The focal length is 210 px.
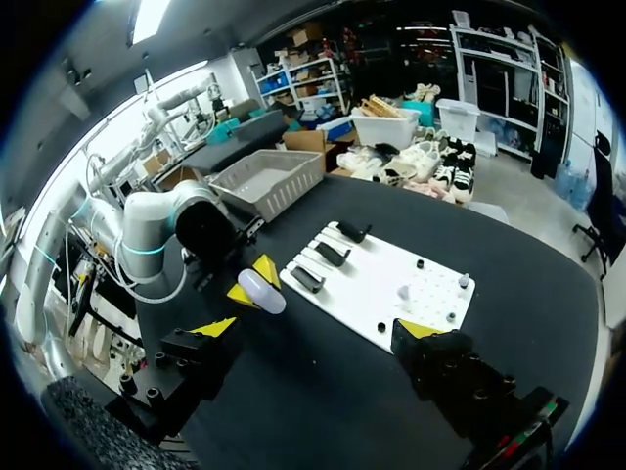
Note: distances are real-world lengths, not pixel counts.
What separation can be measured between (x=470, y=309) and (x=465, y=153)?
102.3 centimetres

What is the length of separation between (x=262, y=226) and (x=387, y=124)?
100.5 centimetres

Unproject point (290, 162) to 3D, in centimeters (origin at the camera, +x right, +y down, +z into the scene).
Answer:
(-8.6, -27.4, 63.3)

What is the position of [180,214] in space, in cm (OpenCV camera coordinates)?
(-16.6, -3.8, 20.9)

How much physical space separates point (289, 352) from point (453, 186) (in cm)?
85.2

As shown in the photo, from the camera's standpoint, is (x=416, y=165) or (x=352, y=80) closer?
(x=416, y=165)

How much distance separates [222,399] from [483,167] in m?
2.743

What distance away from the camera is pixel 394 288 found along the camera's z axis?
11.36 inches

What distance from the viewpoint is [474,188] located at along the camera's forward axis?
1.487 meters

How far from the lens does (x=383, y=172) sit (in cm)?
79.0

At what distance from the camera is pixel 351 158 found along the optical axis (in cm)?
103.5

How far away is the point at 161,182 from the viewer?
223.7cm

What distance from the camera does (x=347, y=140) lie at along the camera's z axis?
1898 millimetres

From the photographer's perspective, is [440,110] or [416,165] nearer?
[416,165]

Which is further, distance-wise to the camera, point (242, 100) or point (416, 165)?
point (242, 100)

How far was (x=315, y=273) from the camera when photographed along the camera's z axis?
347 mm

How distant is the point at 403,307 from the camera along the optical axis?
264 mm

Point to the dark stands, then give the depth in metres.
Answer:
[331,254], 0.335 metres
